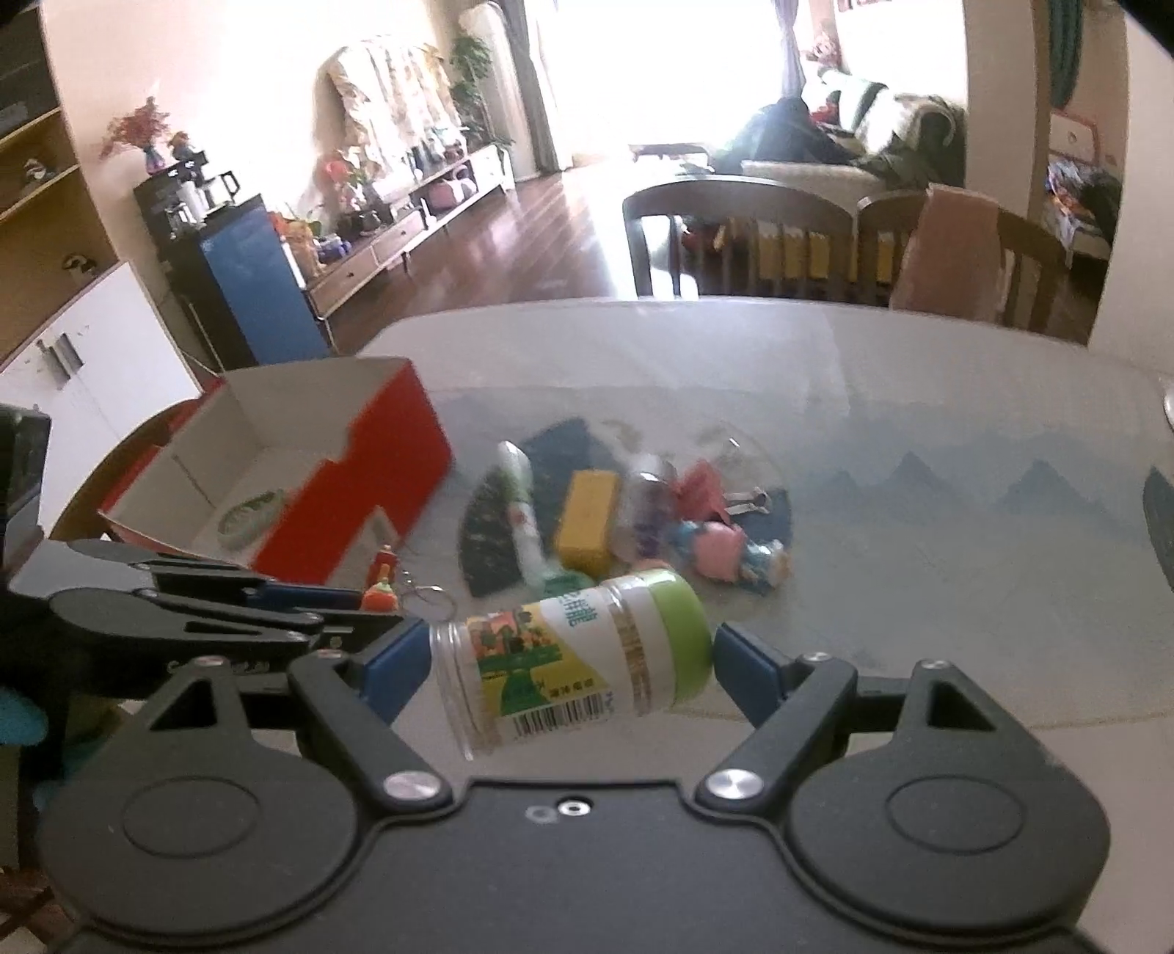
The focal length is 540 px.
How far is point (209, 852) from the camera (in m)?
0.037
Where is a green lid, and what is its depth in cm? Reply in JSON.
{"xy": [682, 614], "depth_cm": 12.3}
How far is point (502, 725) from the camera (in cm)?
11.3
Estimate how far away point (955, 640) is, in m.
0.255
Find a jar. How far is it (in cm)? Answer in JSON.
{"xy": [625, 647], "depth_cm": 11.8}
